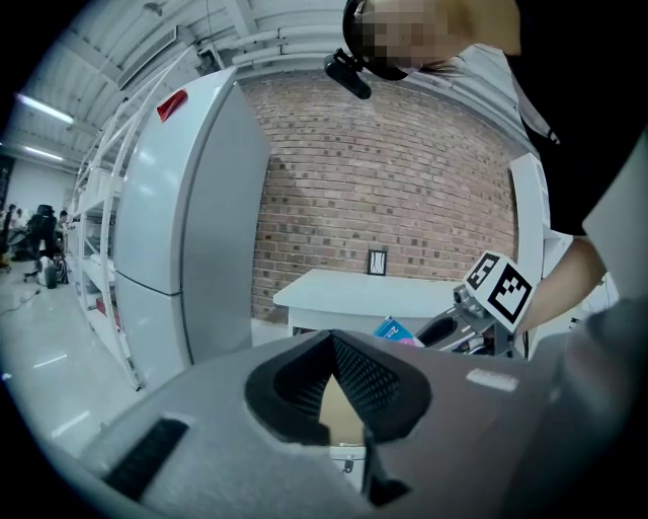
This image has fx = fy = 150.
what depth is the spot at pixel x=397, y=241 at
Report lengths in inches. roughly 34.9in
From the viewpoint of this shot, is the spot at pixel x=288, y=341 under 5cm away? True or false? false
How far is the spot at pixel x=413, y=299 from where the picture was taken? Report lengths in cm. roughly 42.3cm
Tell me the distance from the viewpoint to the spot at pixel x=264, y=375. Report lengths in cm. roughly 5.1cm
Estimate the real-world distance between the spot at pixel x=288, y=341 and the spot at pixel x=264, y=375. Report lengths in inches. roughly 1.3in
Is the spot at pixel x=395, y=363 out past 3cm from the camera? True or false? true
